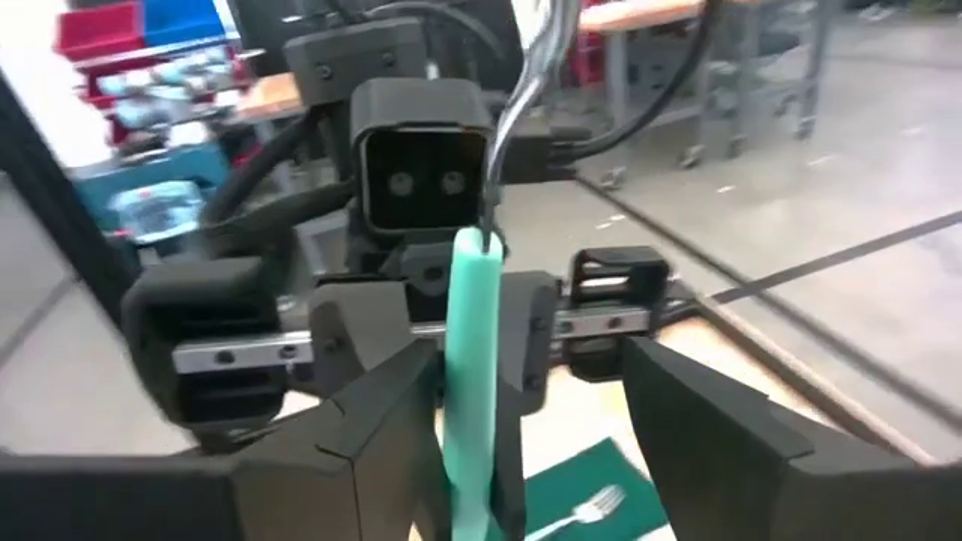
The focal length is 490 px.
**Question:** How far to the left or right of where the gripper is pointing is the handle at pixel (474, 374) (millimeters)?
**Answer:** 12 mm left

